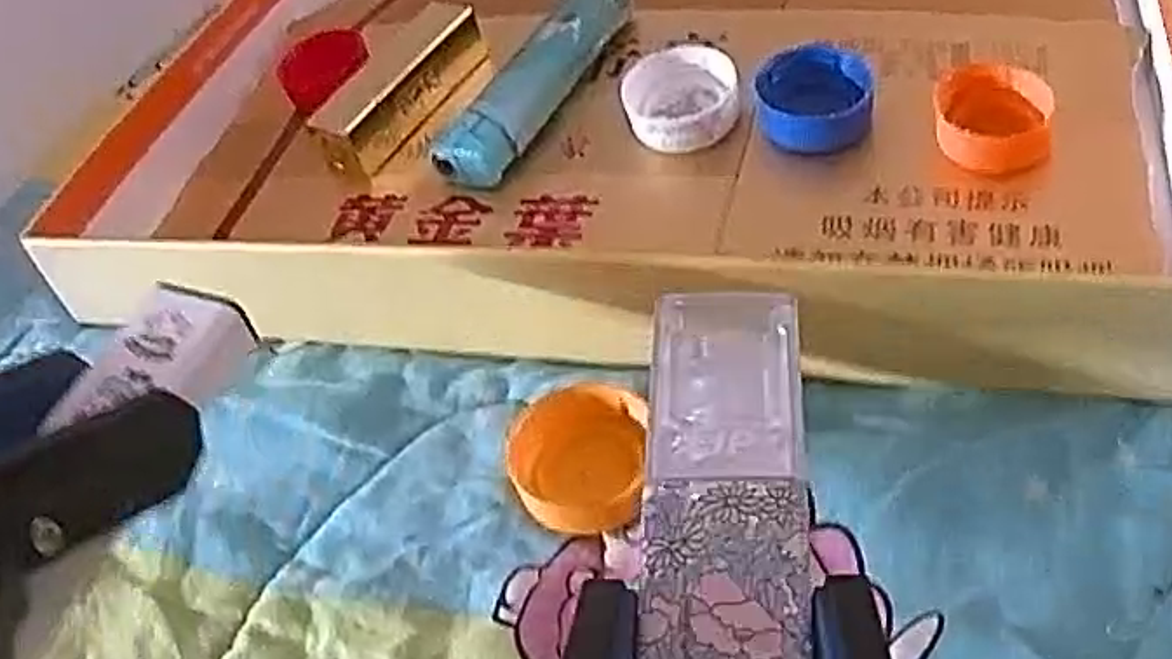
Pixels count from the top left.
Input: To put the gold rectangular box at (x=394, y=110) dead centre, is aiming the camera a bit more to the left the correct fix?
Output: yes
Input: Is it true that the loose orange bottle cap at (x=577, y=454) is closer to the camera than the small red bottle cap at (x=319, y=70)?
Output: yes
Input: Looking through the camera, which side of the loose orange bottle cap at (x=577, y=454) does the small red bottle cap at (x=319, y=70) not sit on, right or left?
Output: right
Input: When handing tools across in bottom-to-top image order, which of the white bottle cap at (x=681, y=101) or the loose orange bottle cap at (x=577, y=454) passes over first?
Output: the loose orange bottle cap
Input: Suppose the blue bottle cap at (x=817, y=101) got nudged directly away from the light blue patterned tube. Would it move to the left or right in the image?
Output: right
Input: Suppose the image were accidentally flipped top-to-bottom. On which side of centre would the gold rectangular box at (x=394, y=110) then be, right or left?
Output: left
